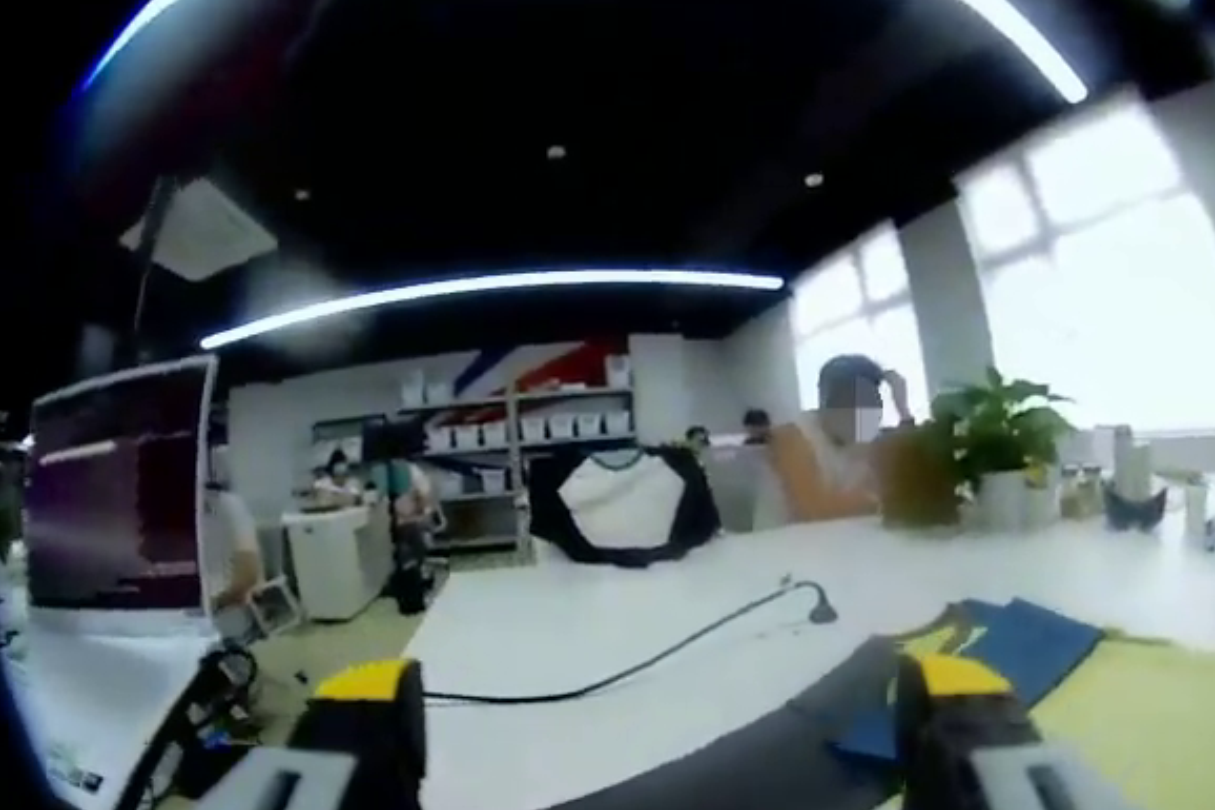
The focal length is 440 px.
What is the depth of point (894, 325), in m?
2.975
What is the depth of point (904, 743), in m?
0.080
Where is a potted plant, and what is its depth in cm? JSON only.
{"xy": [999, 428], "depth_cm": 75.4}
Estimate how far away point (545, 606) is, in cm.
67.3
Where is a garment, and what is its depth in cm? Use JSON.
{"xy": [621, 508], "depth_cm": 109.8}
